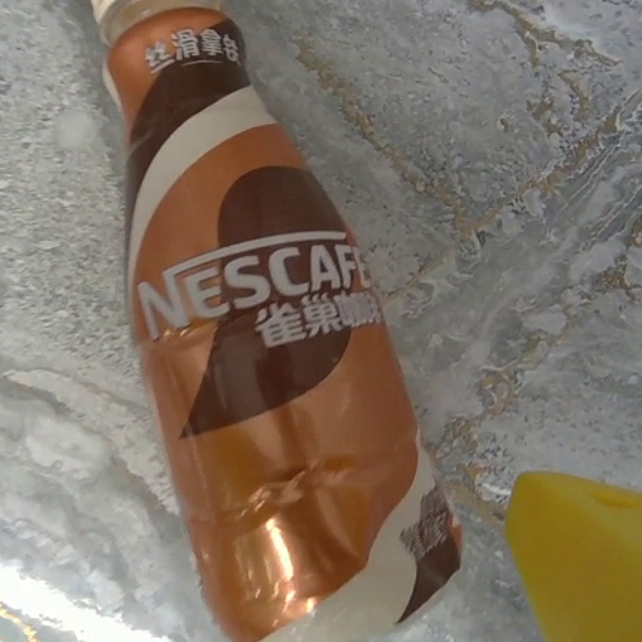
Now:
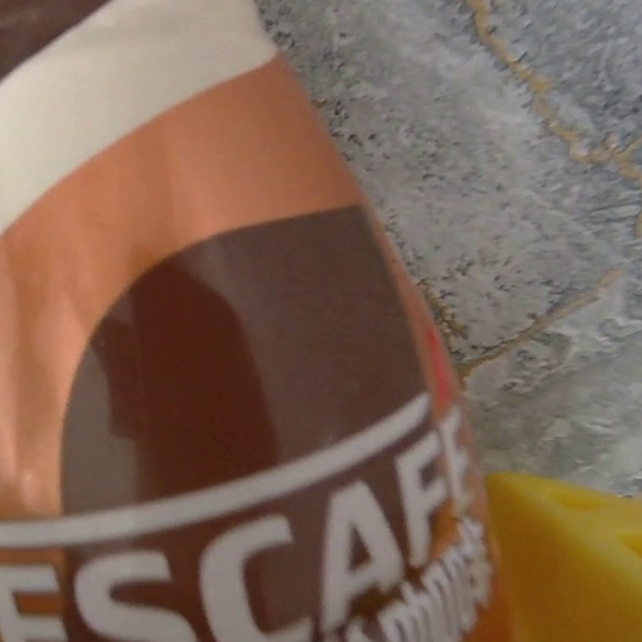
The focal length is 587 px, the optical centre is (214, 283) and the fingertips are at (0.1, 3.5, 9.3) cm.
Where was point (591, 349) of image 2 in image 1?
[445, 291]
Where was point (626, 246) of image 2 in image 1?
[451, 234]
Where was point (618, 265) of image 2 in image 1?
[449, 244]
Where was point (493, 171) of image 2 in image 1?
[380, 198]
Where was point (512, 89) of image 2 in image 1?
[384, 159]
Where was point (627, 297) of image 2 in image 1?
[457, 261]
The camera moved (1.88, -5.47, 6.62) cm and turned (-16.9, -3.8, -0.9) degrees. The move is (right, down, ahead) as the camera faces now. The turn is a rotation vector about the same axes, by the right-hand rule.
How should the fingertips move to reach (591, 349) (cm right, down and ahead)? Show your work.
Same point in image 1: (445, 291)
Lens distortion: small
Without the rotation = (445, 291) rotated by (16.9, 3.8, 0.9) degrees = (503, 115)
Shift in y = 115 - 349 = -234 px
Pixels from centre = 115 - 283 = -168 px
Depth = (focal length * move down - pixels from centre * move ahead) / shift = (587 * (-5.47) - (-168) * 6.62) / (-234) = (-3210.89 - (-1112.16)) / (-234) = -2098.73 / (-234) = 9.0 cm
Right of the camera = (x - centre x) * depth / focal length = (591 - 214) * 9.0 / 587 = 5.8 cm
Down from the camera = (y - centre y) * depth / focal length = (349 - 283) * 9.0 / 587 = 1.0 cm
Offset = (right, down, depth) - fingertips = (5.8, 1.0, 9.0) - (0.1, 3.5, 9.3) = (5.7, -2.5, -0.3) cm
Between the fingers? no
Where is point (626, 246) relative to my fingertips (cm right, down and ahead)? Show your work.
Same point in image 1: (451, 234)
Lens distortion: small
Without the rotation = (451, 234) rotated by (16.9, 3.8, 0.9) degrees = (519, 50)
Shift in y = 50 - 246 = -196 px
Pixels from centre = 50 - 283 = -233 px
Depth = (focal length * move down - pixels from centre * move ahead) / shift = (587 * (-5.47) - (-233) * 6.62) / (-196) = (-3210.89 - (-1542.46)) / (-196) = -1668.43 / (-196) = 8.5 cm
Right of the camera = (x - centre x) * depth / focal length = (626 - 214) * 8.5 / 587 = 6.0 cm
Down from the camera = (y - centre y) * depth / focal length = (246 - 283) * 8.5 / 587 = -0.5 cm
Offset = (right, down, depth) - fingertips = (6.0, -0.5, 8.5) - (0.1, 3.5, 9.3) = (5.9, -4.0, -0.8) cm
Between the fingers? no
